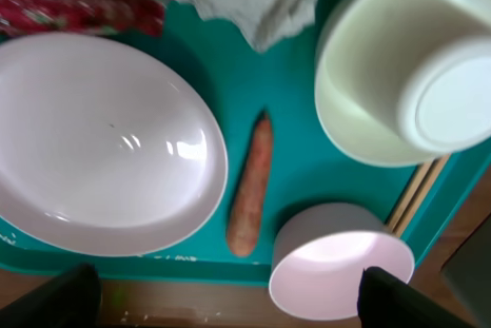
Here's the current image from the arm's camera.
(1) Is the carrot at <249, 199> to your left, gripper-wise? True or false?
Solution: false
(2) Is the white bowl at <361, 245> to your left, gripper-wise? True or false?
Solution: false
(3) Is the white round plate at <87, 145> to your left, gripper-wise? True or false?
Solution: true
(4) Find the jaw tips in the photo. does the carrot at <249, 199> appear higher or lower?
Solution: higher
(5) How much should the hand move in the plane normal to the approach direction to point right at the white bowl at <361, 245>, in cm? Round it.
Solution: right 13 centimetres / down 15 centimetres
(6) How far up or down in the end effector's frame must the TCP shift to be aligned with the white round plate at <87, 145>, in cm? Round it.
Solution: down 3 centimetres
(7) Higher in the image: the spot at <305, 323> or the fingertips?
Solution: the fingertips
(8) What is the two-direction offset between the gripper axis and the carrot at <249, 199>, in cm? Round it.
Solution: right 1 centimetre / down 7 centimetres
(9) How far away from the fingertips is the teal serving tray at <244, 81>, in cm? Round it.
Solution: 16 centimetres
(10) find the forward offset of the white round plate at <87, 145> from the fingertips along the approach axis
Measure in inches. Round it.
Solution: 6 inches
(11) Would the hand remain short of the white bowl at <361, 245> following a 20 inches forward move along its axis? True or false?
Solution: false
